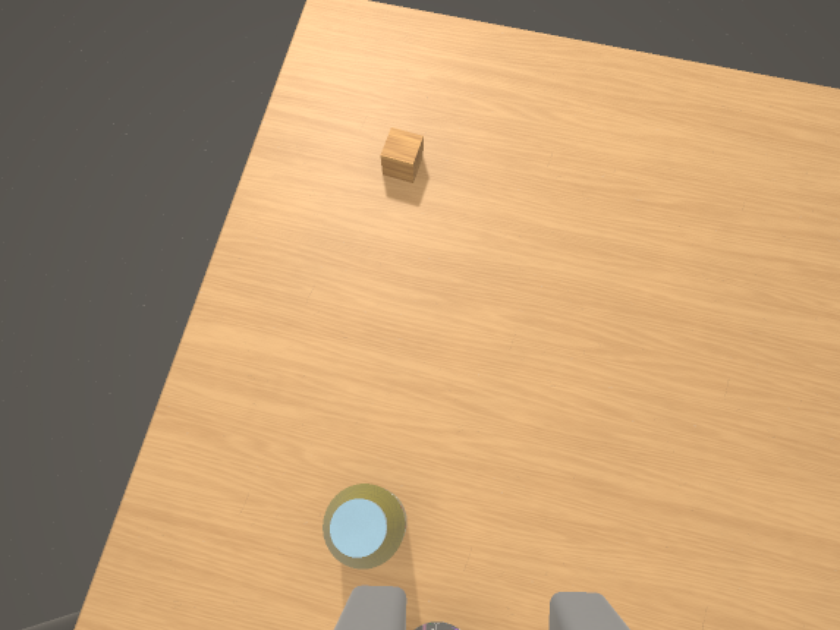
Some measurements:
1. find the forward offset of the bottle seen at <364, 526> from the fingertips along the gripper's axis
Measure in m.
About 0.195m, forward only.
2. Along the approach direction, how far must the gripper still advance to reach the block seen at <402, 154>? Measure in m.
The block seen at <402, 154> is 0.362m ahead.
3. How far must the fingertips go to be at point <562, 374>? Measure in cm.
About 34.3cm.
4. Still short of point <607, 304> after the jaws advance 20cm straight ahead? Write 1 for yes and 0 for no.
1
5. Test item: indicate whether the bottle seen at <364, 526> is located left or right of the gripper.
Left, judging by the image.
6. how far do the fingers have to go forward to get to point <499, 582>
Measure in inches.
About 10.9in.
